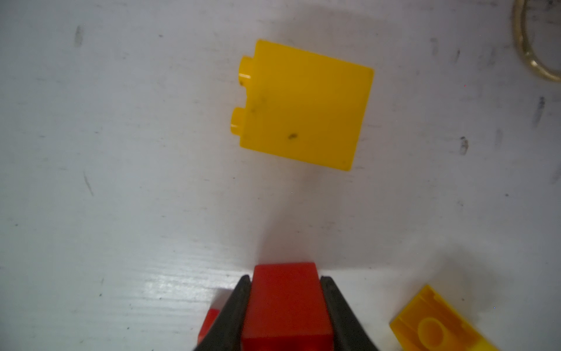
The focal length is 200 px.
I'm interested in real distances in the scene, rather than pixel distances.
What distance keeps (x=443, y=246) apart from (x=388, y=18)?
4.38 inches

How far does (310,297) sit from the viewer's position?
8.1 cm

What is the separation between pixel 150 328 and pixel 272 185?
0.331 feet

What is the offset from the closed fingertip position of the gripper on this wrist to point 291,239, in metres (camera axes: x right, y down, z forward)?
(0.006, -0.018, 0.009)

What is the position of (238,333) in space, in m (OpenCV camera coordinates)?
(-0.015, 0.050, 0.065)

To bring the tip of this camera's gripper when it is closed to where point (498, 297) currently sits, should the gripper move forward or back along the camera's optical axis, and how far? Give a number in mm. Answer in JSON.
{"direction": "forward", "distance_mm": 18}

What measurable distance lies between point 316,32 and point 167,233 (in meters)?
0.12

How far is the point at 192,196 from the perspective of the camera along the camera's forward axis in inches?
3.83

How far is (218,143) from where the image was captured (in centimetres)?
9.4

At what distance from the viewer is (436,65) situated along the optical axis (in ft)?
0.30

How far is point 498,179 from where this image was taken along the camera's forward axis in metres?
0.10

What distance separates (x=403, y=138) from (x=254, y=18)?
87 millimetres

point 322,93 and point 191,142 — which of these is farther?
point 191,142

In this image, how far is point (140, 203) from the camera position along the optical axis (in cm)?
9.6

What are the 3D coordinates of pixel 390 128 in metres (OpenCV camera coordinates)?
(0.052, -0.021, 0.096)

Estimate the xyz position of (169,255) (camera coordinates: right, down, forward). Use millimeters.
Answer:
(-59, 40, 102)

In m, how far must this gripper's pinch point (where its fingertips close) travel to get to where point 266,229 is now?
0.03

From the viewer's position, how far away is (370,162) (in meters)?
0.10

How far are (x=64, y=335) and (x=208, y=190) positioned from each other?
111 millimetres

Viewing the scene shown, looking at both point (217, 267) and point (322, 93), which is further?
point (217, 267)

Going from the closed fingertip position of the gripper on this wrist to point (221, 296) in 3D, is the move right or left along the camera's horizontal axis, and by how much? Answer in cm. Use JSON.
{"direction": "left", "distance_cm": 3.2}

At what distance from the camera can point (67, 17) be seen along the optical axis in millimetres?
84

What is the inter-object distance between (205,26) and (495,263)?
0.19 meters

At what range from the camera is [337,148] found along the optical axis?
2.60 inches
